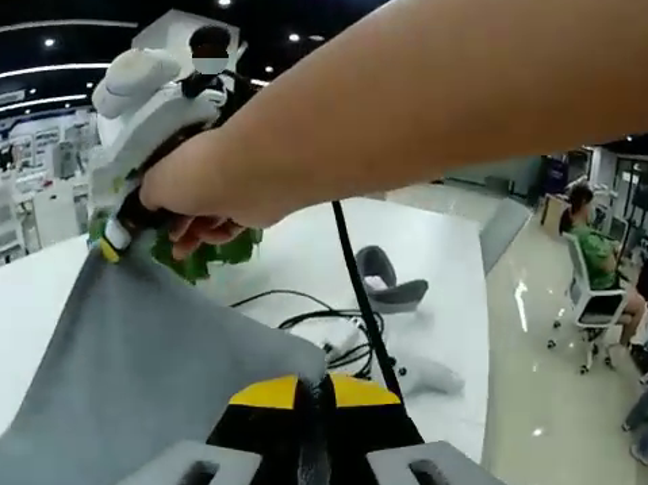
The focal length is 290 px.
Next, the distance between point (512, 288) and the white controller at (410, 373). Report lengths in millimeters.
2725 mm
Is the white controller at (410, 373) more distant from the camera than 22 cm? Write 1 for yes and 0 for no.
1
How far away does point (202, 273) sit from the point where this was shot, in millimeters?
440 mm
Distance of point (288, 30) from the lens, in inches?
130.8 in
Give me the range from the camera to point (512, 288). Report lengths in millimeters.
2396 mm
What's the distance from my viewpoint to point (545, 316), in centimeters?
190.9 cm
